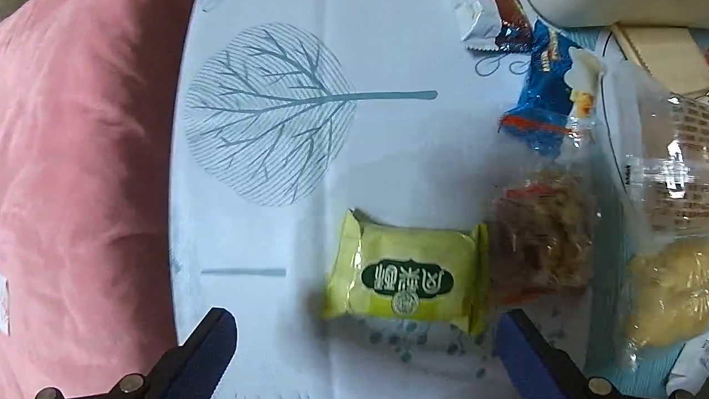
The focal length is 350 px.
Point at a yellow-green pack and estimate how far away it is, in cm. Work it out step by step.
Pixel: (391, 272)
Edge pixels: (334, 265), (486, 281)
Size in pixels = sqrt((486 - 334)^2 + (281 - 265)^2) = 153 px
Actual size: about 6.7 cm
Distance from the camera = focal length * actual size / size in pixels = 350 * 6.7 / 153 = 15.3 cm
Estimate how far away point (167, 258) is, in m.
0.365
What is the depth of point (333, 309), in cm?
14.9
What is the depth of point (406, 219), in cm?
15.9
